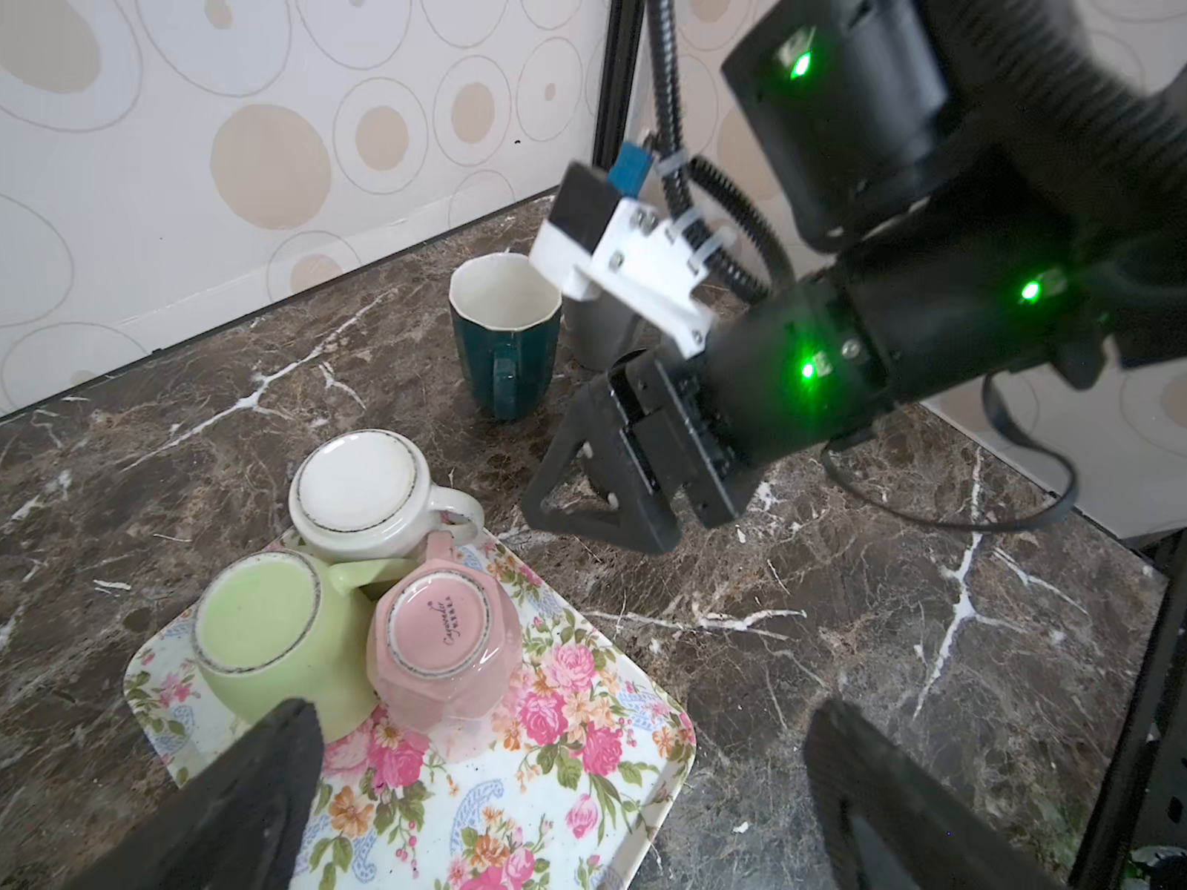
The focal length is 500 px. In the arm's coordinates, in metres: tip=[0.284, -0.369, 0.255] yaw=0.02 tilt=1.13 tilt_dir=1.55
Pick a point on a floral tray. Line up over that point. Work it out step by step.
Floral tray: pixel (541, 813)
Spot straight below the gripper: (531, 813)
Error right in the picture ≈ 0.006 m
Error up in the picture ≈ 0.000 m
Picture right, in the arm's axes = (cos(yaw), sin(yaw)) = (cos(0.02), sin(0.02)) = (1.000, 0.020)
Picture up, in the arm's axes = (-sin(yaw), cos(yaw)) = (-0.020, 1.000)
Move = error right × picture right + error up × picture up = 0.006 × (1.000, 0.020) + 0.000 × (-0.020, 1.000) = (0.006, 0.000) m
Target = tip + move = (0.284, -0.369) + (0.006, 0.000) = (0.290, -0.369) m
Distance to move = √(0.006² + 0.000²) = 0.006 m
Lined up before the move (within 0.02 m)? 0.006 < 0.02, so yes
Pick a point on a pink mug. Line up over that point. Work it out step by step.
Pink mug: pixel (447, 644)
Spot straight below the gripper: (531, 813)
Error right in the picture ≈ -0.043 m
Error up in the picture ≈ 0.054 m
Picture right, in the arm's axes = (cos(yaw), sin(yaw)) = (cos(0.02), sin(0.02)) = (1.000, 0.020)
Picture up, in the arm's axes = (-sin(yaw), cos(yaw)) = (-0.020, 1.000)
Move = error right × picture right + error up × picture up = -0.043 × (1.000, 0.020) + 0.054 × (-0.020, 1.000) = (-0.044, 0.053) m
Target = tip + move = (0.284, -0.369) + (-0.044, 0.053) = (0.240, -0.316) m
Distance to move = √((-0.044)² + 0.053²) = 0.069 m
Lined up before the move (within 0.02 m)? 0.069 ≥ 0.02, so no
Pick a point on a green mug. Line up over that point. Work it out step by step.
Green mug: pixel (284, 610)
Spot straight below the gripper: (531, 813)
Error right in the picture ≈ -0.122 m
Error up in the picture ≈ 0.068 m
Picture right, in the arm's axes = (cos(yaw), sin(yaw)) = (cos(0.02), sin(0.02)) = (1.000, 0.020)
Picture up, in the arm's axes = (-sin(yaw), cos(yaw)) = (-0.020, 1.000)
Move = error right × picture right + error up × picture up = -0.122 × (1.000, 0.020) + 0.068 × (-0.020, 1.000) = (-0.123, 0.066) m
Target = tip + move = (0.284, -0.369) + (-0.123, 0.066) = (0.161, -0.303) m
Distance to move = √((-0.123)² + 0.066²) = 0.140 m
Lined up before the move (within 0.02 m)? 0.140 ≥ 0.02, so no
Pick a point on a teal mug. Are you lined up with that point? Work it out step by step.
Teal mug: pixel (502, 294)
Spot straight below the gripper: (531, 813)
Error right in the picture ≈ -0.035 m
Error up in the picture ≈ 0.296 m
Picture right, in the arm's axes = (cos(yaw), sin(yaw)) = (cos(0.02), sin(0.02)) = (1.000, 0.020)
Picture up, in the arm's axes = (-sin(yaw), cos(yaw)) = (-0.020, 1.000)
Move = error right × picture right + error up × picture up = -0.035 × (1.000, 0.020) + 0.296 × (-0.020, 1.000) = (-0.041, 0.295) m
Target = tip + move = (0.284, -0.369) + (-0.041, 0.295) = (0.243, -0.074) m
Distance to move = √((-0.041)² + 0.295²) = 0.298 m
Lined up (within 0.02 m)? 0.298 ≥ 0.02, so no
